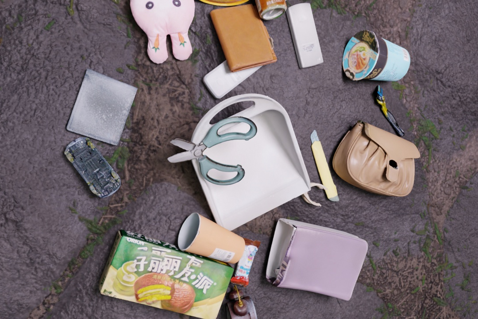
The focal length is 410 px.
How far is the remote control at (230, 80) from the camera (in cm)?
84.1
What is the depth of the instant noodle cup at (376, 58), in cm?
92.0
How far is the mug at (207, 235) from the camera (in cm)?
82.4
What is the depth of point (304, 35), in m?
0.882
